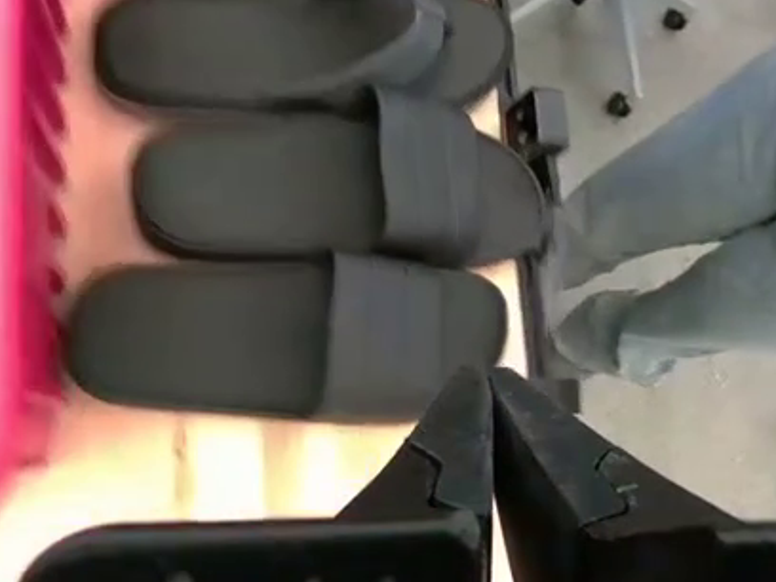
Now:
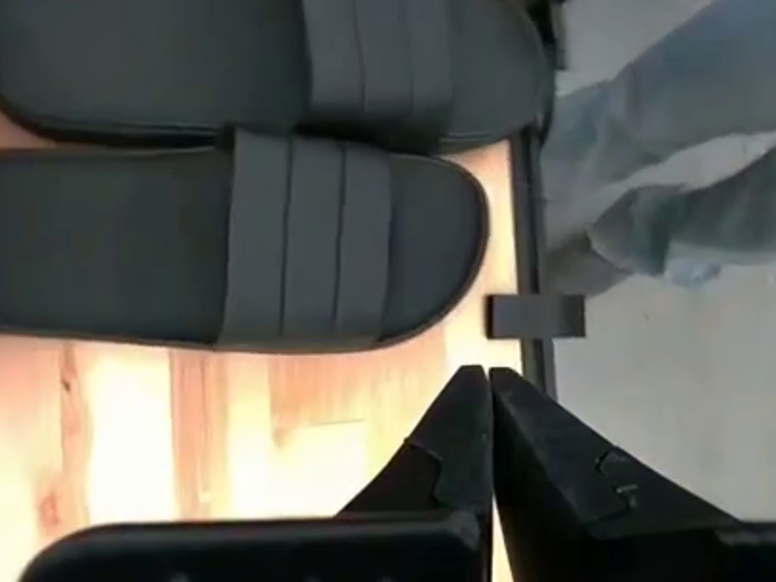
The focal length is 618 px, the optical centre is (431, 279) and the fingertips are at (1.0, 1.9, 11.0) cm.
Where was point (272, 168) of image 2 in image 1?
[360, 279]
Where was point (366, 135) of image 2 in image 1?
[418, 256]
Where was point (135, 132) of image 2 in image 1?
[257, 252]
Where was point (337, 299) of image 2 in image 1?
[402, 380]
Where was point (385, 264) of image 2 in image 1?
[437, 352]
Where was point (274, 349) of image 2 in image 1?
[352, 420]
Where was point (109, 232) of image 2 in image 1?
[232, 329]
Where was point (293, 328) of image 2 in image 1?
[369, 403]
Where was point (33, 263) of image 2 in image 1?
[173, 353]
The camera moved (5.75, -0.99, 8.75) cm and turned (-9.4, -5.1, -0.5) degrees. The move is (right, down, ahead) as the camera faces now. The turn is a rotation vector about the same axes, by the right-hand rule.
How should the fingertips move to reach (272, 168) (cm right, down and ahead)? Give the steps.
Match in image 1: (360, 279)
Lens distortion: small
Corrected for the turn = (360, 279) rotated by (9.4, 5.1, 0.5) degrees = (415, 177)
Shift in x = 415 − 272 = 143 px
Pixels from centre = 415 − 431 = -16 px
Depth = (focal length × move right − pixels from centre × move ahead) ÷ shift = (618 × 5.75 − (-16) × 8.75) ÷ 143 = (3553.5 − (-140)) ÷ 143 = 3693.5 ÷ 143 = 25.8 cm
Right of the camera = (x − centre x) × depth ÷ focal length = (272 − 431) × 25.8 ÷ 618 = -6.6 cm
Down from the camera = (y − centre y) × depth ÷ focal length = (168 − 279) × 25.8 ÷ 618 = -4.6 cm
Offset = (right, down, depth) − fingertips = (-6.6, -4.6, 25.8) − (1.0, 1.9, 11.0) = (-7.6, -6.5, 14.8) cm
If I closed now, would that point be between the fingertips? no
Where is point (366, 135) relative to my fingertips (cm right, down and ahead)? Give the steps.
Match in image 1: (418, 256)
Lens distortion: small
Corrected for the turn = (418, 256) rotated by (9.4, 5.1, 0.5) degrees = (474, 153)
Shift in x = 474 − 366 = 108 px
Pixels from centre = 474 − 431 = 43 px
Depth = (focal length × move right − pixels from centre × move ahead) ÷ shift = (618 × 5.75 − 43 × 8.75) ÷ 108 = (3553.5 − 376.25) ÷ 108 = 3177.25 ÷ 108 = 29.4 cm
Right of the camera = (x − centre x) × depth ÷ focal length = (366 − 431) × 29.4 ÷ 618 = -3.1 cm
Down from the camera = (y − centre y) × depth ÷ focal length = (135 − 279) × 29.4 ÷ 618 = -6.9 cm
Offset = (right, down, depth) − fingertips = (-3.1, -6.9, 29.4) − (1.0, 1.9, 11.0) = (-4.1, -8.8, 18.4) cm
If I closed now, would that point be between the fingertips? no
